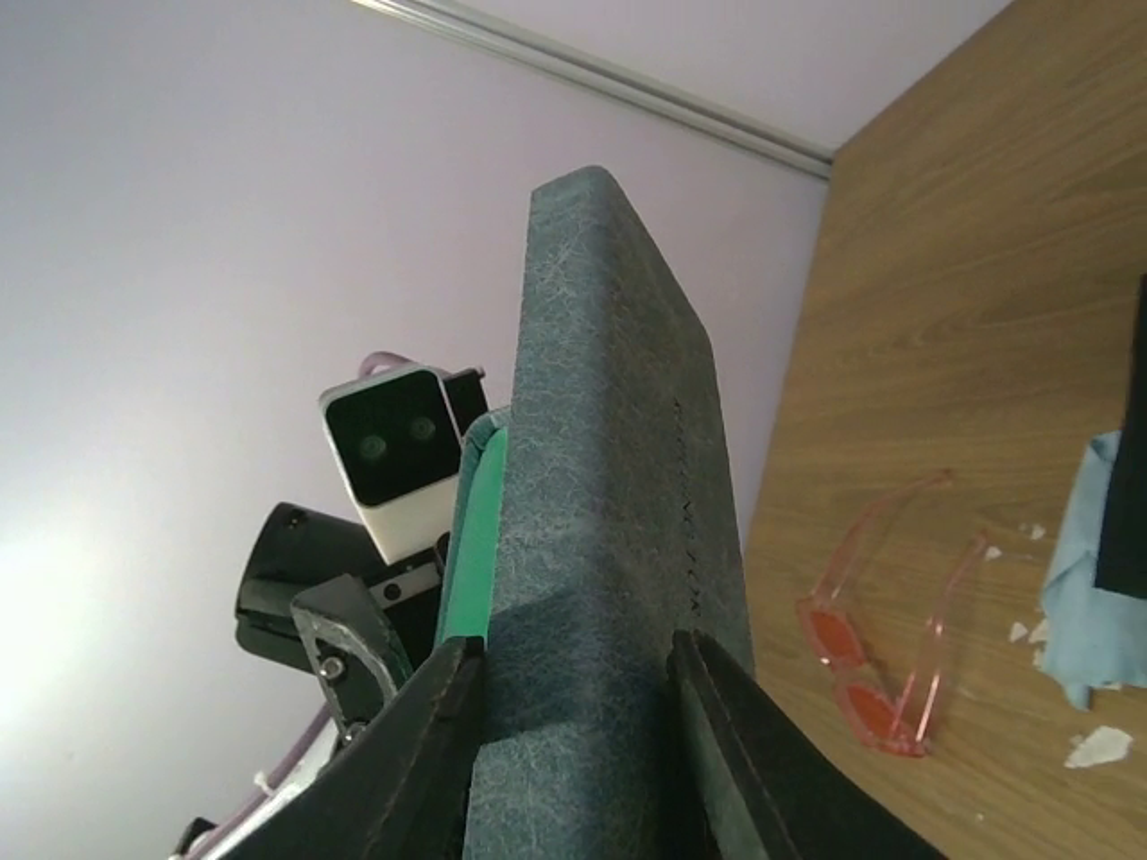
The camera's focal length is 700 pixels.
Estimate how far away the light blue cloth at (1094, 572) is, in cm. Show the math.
True size ~ 13.0 cm
Edges: (1094, 438), (1094, 687)
Size in the image = 687 - 438 = 249 px
Distance = focal length * true size / size in the image = 700 * 13.0 / 249 = 36.5 cm
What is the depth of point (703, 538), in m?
0.137
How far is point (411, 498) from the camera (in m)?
0.249
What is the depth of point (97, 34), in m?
0.733
